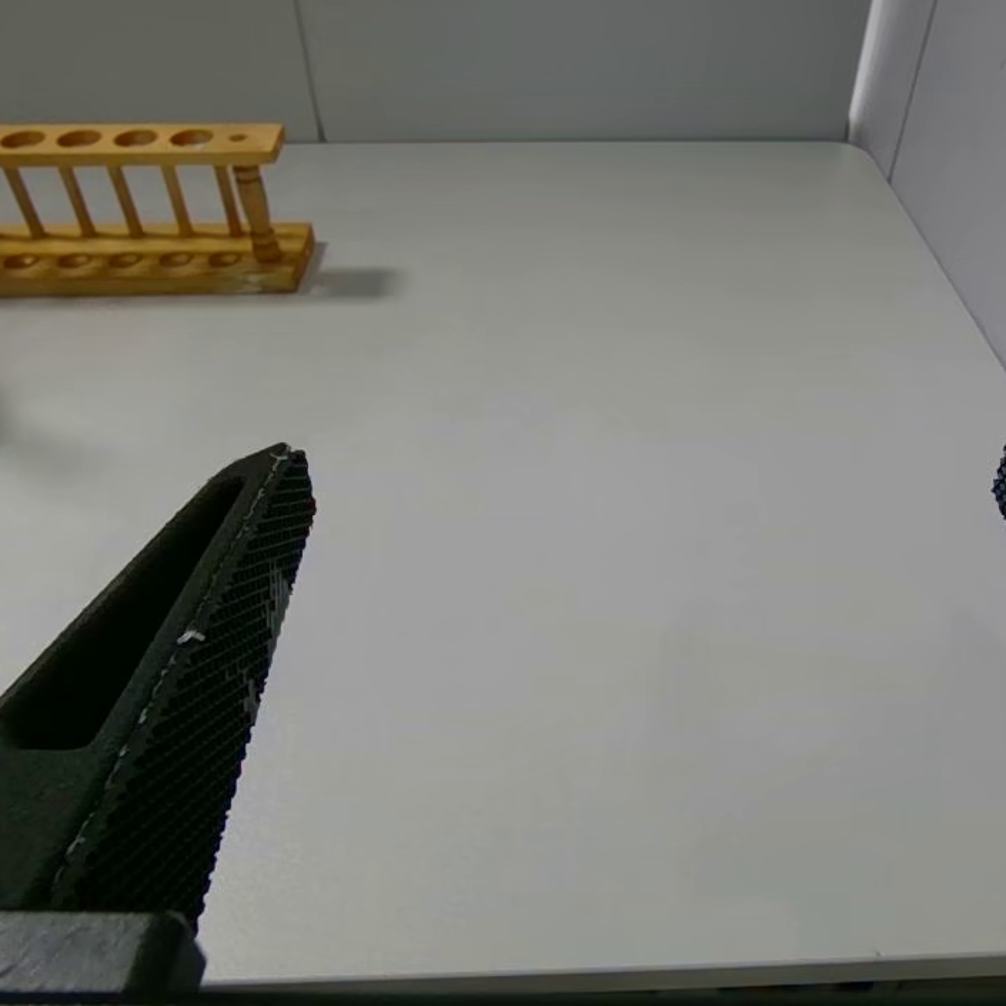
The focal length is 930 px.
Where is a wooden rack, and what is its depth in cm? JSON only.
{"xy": [243, 254], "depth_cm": 55.8}
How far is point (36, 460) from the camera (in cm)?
42.2
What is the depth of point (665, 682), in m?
0.344
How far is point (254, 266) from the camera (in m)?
0.556
